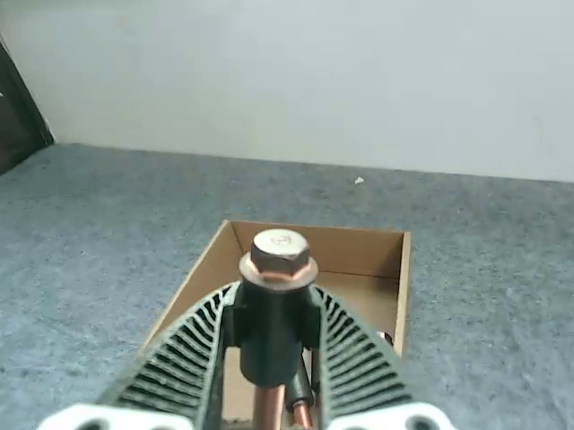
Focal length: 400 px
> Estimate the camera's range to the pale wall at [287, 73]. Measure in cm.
44.4
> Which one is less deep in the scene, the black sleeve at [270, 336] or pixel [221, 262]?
black sleeve at [270, 336]
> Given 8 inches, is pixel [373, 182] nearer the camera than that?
Nope.
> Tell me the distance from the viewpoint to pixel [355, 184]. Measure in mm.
450
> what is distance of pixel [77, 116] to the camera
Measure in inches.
24.7
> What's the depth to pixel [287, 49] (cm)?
42.8
